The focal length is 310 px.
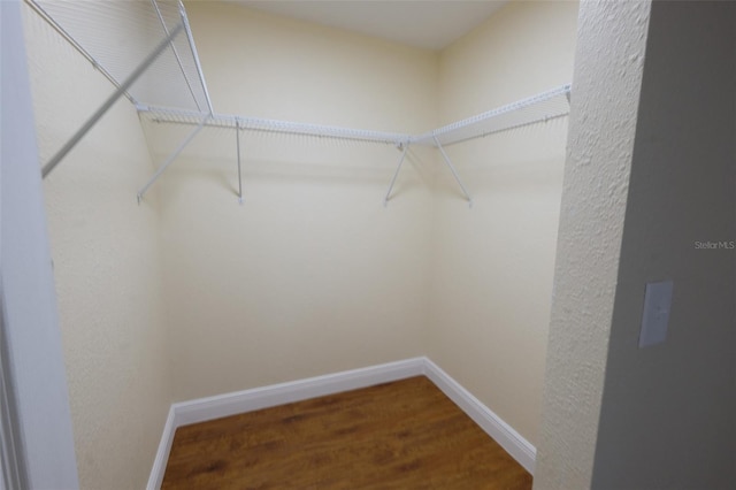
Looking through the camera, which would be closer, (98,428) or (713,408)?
(713,408)

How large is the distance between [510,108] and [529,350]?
1.20 m

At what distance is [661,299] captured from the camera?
0.56 meters

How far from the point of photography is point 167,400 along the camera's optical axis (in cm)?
174

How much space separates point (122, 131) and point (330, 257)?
1238mm

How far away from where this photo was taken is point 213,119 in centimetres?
156

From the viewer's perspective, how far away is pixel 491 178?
179cm

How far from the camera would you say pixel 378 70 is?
6.68 feet

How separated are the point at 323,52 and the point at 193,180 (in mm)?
1098

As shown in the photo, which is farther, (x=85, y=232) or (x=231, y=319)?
(x=231, y=319)

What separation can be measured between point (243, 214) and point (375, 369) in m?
1.45

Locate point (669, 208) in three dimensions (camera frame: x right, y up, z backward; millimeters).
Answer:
(526, 63, -534)

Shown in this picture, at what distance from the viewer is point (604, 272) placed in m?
0.53

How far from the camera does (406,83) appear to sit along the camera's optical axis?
83.7 inches

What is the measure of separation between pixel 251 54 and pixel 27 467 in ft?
6.41

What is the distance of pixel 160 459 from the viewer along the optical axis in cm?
150

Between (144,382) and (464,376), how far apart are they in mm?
1808

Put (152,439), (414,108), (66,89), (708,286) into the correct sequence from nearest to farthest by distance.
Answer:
(708,286) < (66,89) < (152,439) < (414,108)

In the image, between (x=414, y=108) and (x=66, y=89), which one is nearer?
(x=66, y=89)

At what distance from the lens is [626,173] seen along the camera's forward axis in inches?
19.4

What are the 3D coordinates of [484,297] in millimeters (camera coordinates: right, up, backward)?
(719, -322, -1886)

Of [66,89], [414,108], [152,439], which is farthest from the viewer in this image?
[414,108]

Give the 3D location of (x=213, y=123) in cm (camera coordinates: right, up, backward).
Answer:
(-85, 66, -168)
